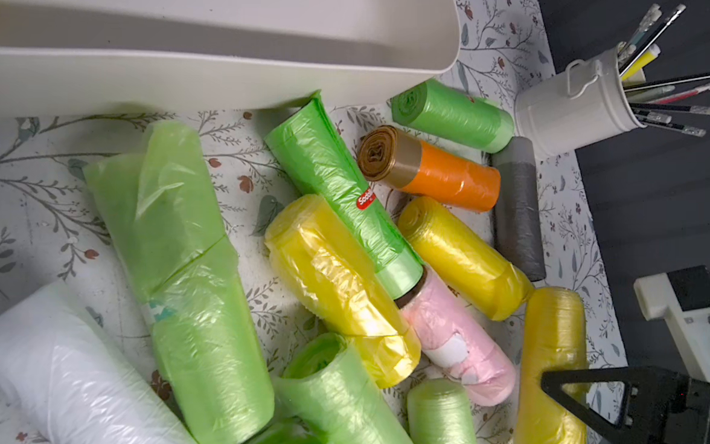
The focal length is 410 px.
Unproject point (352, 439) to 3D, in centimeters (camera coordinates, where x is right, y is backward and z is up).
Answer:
(-0.3, -23.7, -12.3)

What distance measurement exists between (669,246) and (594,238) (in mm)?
93

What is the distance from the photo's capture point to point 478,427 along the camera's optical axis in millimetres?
386

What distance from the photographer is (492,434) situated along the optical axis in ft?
1.309

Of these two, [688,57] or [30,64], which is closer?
[30,64]

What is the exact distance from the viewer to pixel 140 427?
166 millimetres

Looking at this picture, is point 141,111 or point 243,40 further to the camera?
point 243,40

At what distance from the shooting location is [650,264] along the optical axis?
650 mm

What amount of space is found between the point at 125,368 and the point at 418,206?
0.811 ft

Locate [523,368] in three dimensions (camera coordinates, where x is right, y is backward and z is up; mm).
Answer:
(149, -373, -125)

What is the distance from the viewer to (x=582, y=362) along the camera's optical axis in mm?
357

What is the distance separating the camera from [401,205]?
0.374 m

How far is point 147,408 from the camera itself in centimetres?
17.2

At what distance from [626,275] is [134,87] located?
728 millimetres

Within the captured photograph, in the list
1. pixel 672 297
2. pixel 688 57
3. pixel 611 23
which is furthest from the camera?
pixel 611 23

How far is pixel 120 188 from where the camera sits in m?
0.191

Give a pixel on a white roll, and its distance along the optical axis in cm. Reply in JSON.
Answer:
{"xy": [90, 399], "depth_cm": 15.5}

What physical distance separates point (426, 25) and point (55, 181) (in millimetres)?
294
